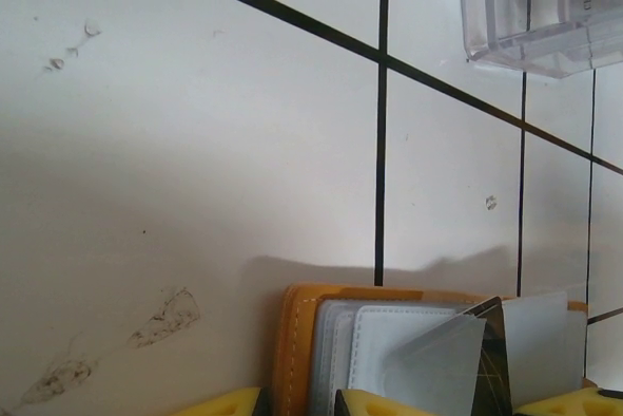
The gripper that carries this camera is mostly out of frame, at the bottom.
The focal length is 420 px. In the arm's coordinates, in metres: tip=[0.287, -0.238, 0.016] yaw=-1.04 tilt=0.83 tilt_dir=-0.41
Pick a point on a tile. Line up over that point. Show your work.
Tile: at (450, 243)
Spot straight below the gripper: (301, 408)
Gap right in the image ≈ 0.078 m
Gap up in the image ≈ 0.038 m
Image right, in the arm's axes = (cos(yaw), sin(yaw)) = (cos(-1.04), sin(-1.04)) = (0.506, -0.862)
Image up, in the arm's axes = (-sin(yaw), cos(yaw)) = (0.862, 0.506)
Move = gap right · image right + gap up · image up = 0.078 · (0.506, -0.862) + 0.038 · (0.862, 0.506) = (0.072, -0.048) m
New position = tip + move = (0.287, -0.238) + (0.072, -0.048) = (0.359, -0.286) m
Length of the move = √(0.072² + (-0.048)²) = 0.087 m
Lined up before moving (within 0.02 m)? 0.087 ≥ 0.02, so no
